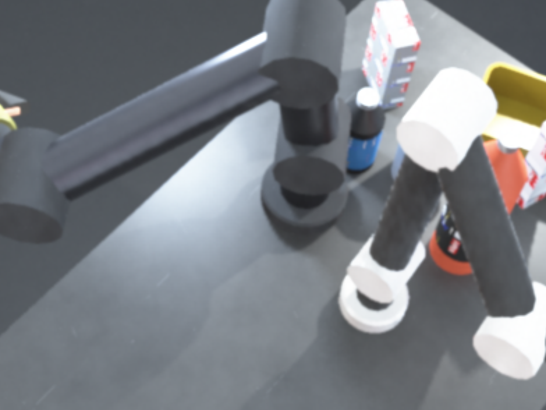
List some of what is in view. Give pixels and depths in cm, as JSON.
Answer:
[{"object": "bottle", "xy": [364, 131], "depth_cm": 151.9}, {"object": "box", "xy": [390, 53], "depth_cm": 157.0}]

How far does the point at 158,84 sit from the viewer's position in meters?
2.85

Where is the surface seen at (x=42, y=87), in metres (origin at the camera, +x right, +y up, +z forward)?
(-0.641, 0.327, 2.817)

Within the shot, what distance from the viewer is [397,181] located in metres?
1.19

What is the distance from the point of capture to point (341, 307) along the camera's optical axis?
1.49 m

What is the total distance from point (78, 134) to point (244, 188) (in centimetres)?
38.8

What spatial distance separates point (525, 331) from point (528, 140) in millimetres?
647

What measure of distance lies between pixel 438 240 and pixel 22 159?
62.3 centimetres

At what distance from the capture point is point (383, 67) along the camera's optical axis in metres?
1.62

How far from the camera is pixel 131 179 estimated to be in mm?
2686

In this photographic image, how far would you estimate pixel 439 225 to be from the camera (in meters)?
1.50

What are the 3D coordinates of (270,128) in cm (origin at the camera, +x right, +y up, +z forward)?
(-0.3, 12.4, 165.4)

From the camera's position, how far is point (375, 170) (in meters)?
1.63

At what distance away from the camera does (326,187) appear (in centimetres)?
144.8
